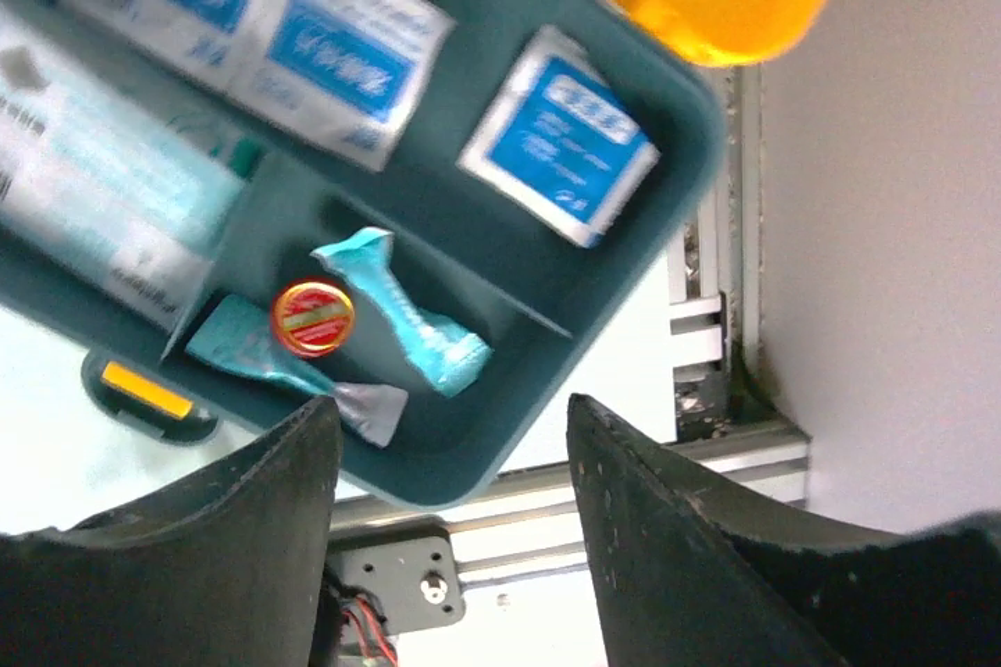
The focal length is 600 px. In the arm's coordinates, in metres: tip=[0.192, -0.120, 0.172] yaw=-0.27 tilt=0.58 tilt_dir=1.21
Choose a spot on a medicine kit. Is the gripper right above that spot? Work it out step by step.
Medicine kit: at (309, 188)
Going straight down, the gripper lands at: (444, 342)
Offset right in the picture ≈ -0.041 m
Offset up in the picture ≈ 0.049 m
Picture right, in the arm's axes = (cos(yaw), sin(yaw)) = (cos(-0.27), sin(-0.27)) = (0.964, -0.267)
Picture up, in the arm's axes = (-sin(yaw), cos(yaw)) = (0.267, 0.964)
Move = offset right · picture right + offset up · picture up = -0.041 · (0.964, -0.267) + 0.049 · (0.267, 0.964) = (-0.026, 0.058) m
Target = tip + move = (0.192, -0.120) + (-0.026, 0.058) = (0.166, -0.062) m
Distance to move = √((-0.026)² + 0.058²) = 0.064 m
Lined up (within 0.02 m)? 0.064 ≥ 0.02, so no
